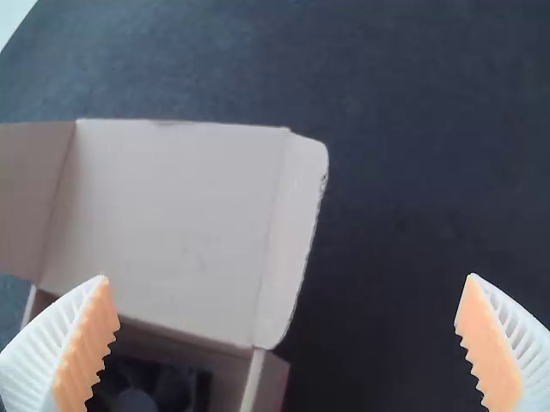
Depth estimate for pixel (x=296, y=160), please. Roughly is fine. 205 mm.
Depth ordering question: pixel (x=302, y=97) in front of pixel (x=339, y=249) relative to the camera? No.
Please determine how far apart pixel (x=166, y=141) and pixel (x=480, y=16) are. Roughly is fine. 384 mm.
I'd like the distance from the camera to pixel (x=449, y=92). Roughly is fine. 407 mm.
